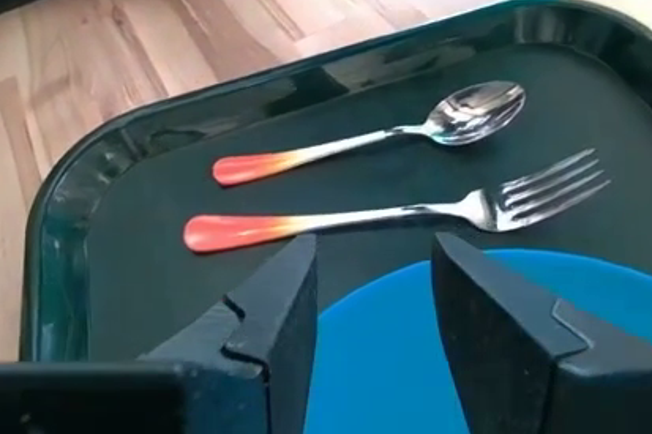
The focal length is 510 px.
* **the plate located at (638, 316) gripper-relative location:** Right 0.114 m, down 0.073 m, forward 0.075 m.
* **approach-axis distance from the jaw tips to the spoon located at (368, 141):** 0.176 m.
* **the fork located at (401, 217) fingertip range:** 0.153 m.
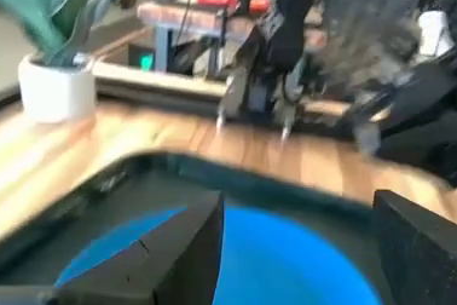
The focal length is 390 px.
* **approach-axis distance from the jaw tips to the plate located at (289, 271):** 0.198 m.
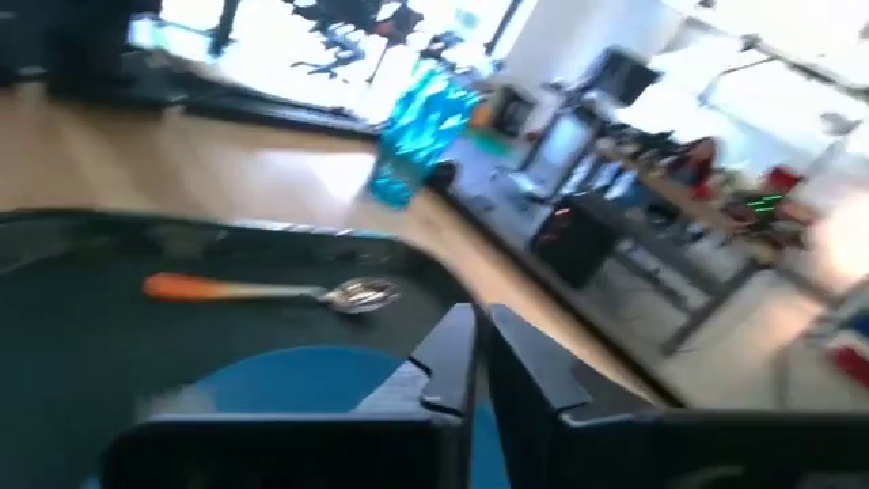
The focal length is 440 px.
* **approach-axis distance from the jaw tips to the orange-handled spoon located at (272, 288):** 0.187 m.
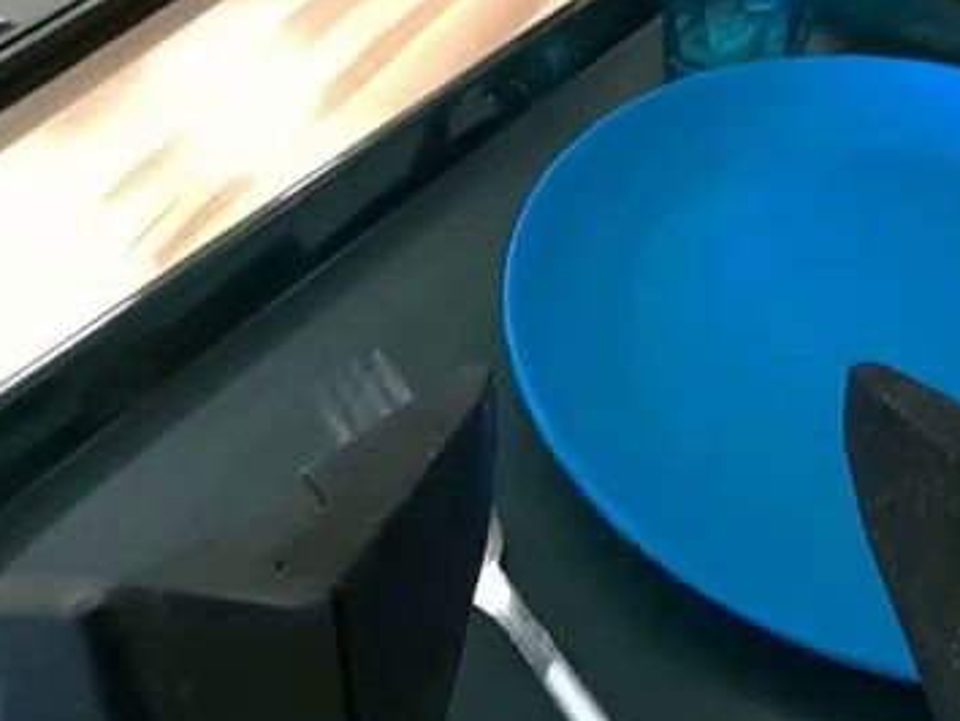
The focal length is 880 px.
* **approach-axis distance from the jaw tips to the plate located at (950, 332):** 0.154 m.
